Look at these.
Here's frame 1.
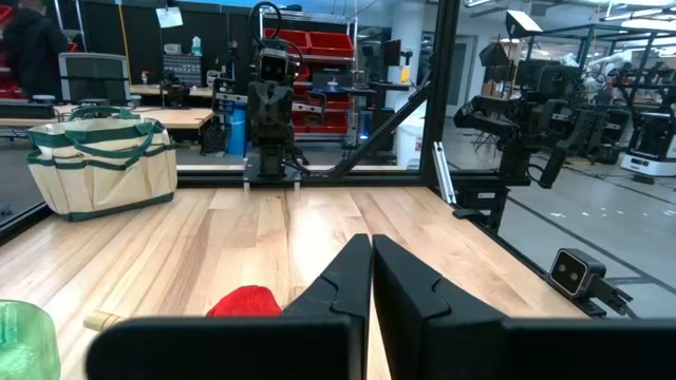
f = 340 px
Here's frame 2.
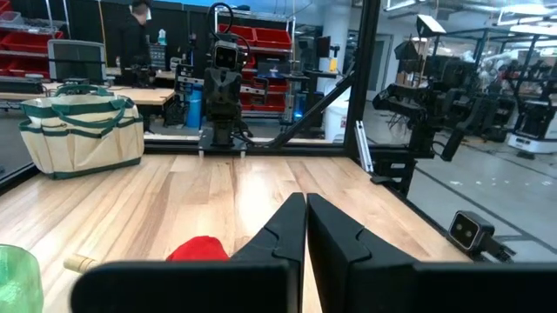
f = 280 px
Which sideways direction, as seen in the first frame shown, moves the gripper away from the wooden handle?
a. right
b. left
a. right

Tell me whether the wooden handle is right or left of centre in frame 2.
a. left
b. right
a. left

